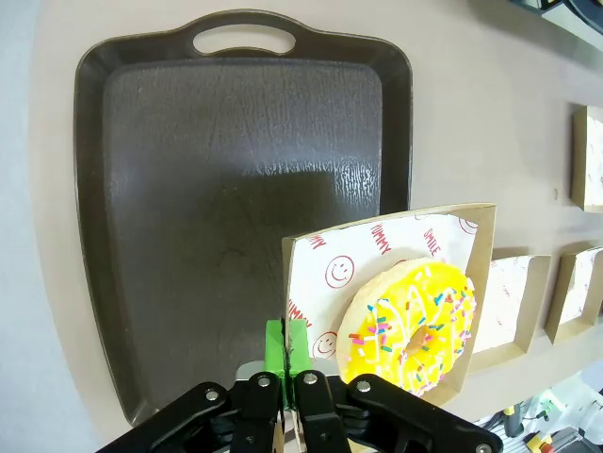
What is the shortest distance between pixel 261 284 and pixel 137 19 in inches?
10.81

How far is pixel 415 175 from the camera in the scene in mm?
322

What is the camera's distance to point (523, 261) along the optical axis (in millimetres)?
371

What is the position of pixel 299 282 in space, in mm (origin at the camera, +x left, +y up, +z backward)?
(-1, -22, -152)

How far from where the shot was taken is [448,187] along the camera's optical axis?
1.086ft

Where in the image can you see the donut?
(415, 326)

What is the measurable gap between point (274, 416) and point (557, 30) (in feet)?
1.812

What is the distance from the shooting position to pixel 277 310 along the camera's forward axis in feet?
1.059

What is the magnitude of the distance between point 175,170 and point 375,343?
0.713 ft

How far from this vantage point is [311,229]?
1.020 ft

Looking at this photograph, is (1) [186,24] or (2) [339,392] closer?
(2) [339,392]

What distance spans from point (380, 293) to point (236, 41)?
24.1 cm

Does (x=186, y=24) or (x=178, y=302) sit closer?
(x=186, y=24)

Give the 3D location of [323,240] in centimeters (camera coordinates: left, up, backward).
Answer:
(-1.2, -0.3, -14.9)

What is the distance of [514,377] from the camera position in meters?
0.430

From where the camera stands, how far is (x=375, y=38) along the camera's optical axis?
0.258 metres

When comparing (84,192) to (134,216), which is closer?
(84,192)

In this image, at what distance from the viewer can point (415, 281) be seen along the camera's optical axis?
0.515 feet

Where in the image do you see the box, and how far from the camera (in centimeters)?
[377,249], 16.0 centimeters
